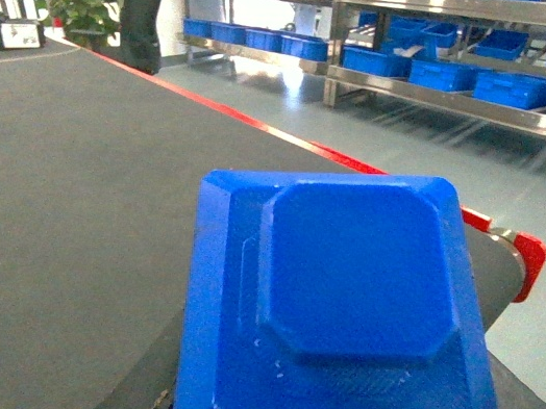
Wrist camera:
Prompt: Guess how far pixel (160, 379) is from the lens.
Options: 1.7 in | 2.7 in
Response: 2.7 in

Prompt: How distant is pixel (421, 374) from pixel (255, 231)?
Options: 0.7 in | 1.3 in
Response: 1.3 in

Prompt: Could you tell me how far apart pixel (399, 379) and pixel (160, 379) really are?
Options: 0.3 in | 1.5 in | 0.7 in | 0.1 in
Response: 1.5 in

